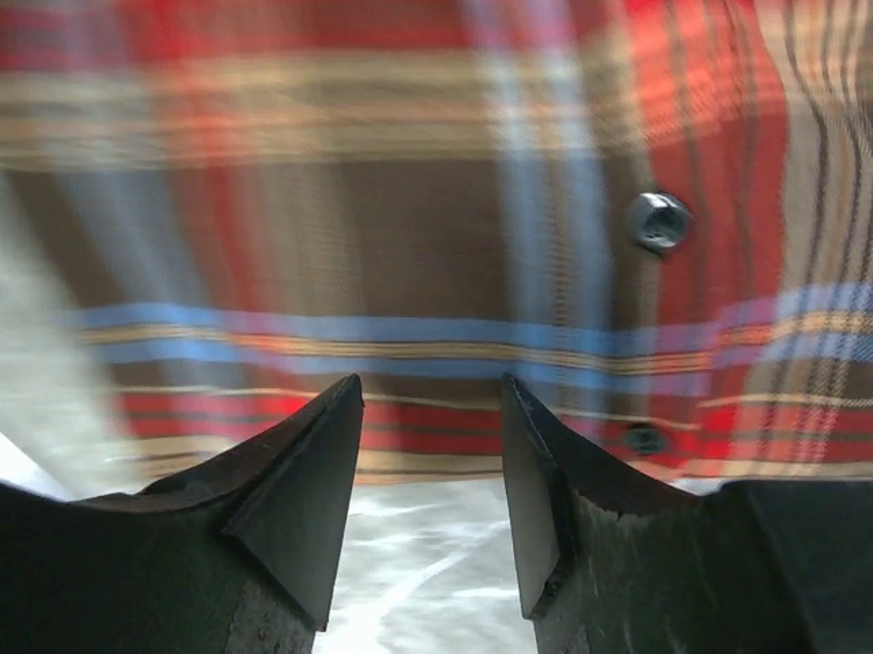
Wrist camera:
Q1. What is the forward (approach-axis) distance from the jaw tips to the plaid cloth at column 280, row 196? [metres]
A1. 0.055 metres.

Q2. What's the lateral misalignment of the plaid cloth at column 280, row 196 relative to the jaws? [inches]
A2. Left: 1.9 inches.

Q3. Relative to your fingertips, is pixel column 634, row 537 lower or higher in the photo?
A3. Lower.

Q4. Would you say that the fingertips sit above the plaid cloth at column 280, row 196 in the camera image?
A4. No.

